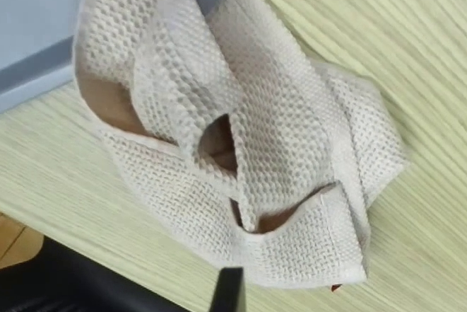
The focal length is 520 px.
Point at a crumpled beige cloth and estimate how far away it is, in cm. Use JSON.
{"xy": [282, 141], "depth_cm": 32.3}
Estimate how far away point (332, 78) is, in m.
0.33
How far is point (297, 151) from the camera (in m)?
0.32
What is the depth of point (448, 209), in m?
0.40
